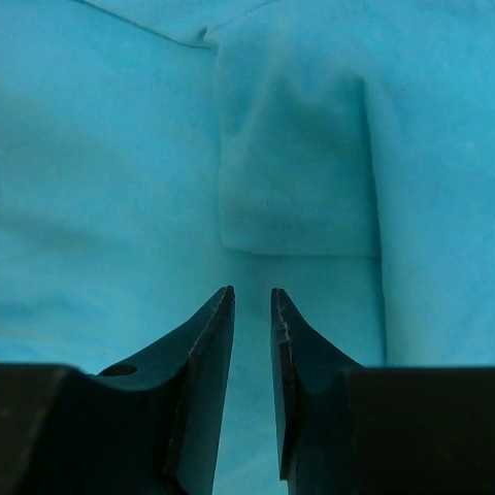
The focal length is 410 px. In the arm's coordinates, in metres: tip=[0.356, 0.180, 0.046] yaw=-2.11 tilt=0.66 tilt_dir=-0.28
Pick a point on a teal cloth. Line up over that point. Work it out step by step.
Teal cloth: pixel (386, 160)
Spot straight below the gripper: (264, 278)
Error right in the picture ≈ 0.045 m
Error up in the picture ≈ 0.050 m
Picture right, in the arm's axes = (cos(yaw), sin(yaw)) = (cos(-2.11), sin(-2.11)) = (-0.513, -0.858)
Picture up, in the arm's axes = (-sin(yaw), cos(yaw)) = (0.858, -0.513)
Move = error right × picture right + error up × picture up = 0.045 × (-0.513, -0.858) + 0.050 × (0.858, -0.513) = (0.020, -0.064) m
Goal = tip + move = (0.356, 0.180) + (0.020, -0.064) = (0.376, 0.116) m
Distance to move = √(0.020² + (-0.064)²) = 0.067 m
Lined up already (within 0.02 m)? 0.067 ≥ 0.02, so no
